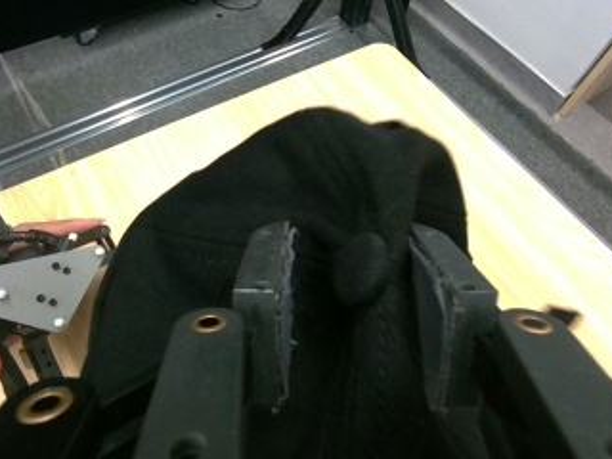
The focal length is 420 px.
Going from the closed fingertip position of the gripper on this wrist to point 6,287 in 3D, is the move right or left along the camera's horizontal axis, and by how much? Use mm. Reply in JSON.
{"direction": "left", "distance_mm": 181}

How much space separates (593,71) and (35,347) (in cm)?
148.8

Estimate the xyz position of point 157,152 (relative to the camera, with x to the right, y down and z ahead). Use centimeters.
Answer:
(-16.4, -8.6, 46.1)

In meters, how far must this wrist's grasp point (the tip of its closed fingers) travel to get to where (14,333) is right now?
0.29

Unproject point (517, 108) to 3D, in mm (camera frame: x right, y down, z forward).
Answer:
(721, -414, 1404)

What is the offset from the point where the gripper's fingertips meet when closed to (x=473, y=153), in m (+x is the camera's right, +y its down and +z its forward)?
(0.188, -0.096, 0.376)

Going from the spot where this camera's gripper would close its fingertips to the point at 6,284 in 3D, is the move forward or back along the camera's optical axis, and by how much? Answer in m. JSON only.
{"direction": "forward", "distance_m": 0.125}

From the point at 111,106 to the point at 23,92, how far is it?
11.13 inches

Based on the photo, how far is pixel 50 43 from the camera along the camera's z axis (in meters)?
1.40

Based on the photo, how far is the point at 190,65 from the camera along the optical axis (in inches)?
54.91

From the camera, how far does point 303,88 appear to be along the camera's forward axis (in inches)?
20.51

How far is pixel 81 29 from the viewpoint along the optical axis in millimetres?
1307

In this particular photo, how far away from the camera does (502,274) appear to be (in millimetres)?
415

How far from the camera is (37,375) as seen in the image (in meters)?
0.30

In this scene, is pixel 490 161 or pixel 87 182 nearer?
pixel 87 182

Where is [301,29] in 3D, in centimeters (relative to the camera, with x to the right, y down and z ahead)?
(-1.6, -68.8, 142.6)

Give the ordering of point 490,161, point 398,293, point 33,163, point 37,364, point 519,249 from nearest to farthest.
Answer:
1. point 398,293
2. point 37,364
3. point 519,249
4. point 490,161
5. point 33,163

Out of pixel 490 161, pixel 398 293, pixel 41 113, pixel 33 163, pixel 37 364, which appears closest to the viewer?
pixel 398 293

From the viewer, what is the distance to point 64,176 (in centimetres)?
43.7

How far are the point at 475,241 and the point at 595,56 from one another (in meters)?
1.12

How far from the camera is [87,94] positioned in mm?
1304

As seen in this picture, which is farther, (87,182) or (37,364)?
(87,182)

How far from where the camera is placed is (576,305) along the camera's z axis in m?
0.41

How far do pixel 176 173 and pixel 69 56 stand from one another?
1238 mm

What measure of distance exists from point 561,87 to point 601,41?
0.17m

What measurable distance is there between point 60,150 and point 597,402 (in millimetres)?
1383
